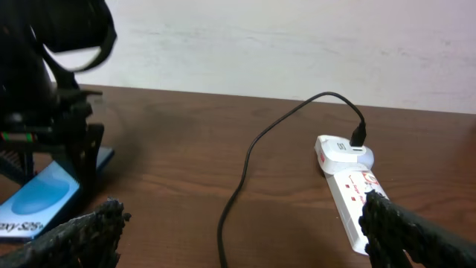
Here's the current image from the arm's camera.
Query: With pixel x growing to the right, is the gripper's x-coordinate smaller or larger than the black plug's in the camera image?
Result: smaller
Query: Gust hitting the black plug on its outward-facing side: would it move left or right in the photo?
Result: left
